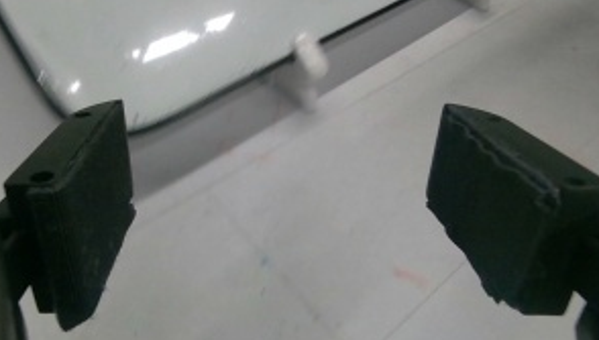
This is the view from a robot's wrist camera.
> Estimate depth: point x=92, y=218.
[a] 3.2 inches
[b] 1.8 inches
[a] 3.2 inches
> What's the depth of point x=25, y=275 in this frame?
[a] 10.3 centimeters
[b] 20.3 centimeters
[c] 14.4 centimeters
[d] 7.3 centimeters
[d] 7.3 centimeters
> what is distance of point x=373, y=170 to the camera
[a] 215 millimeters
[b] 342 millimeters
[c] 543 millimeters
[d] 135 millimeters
[a] 215 millimeters
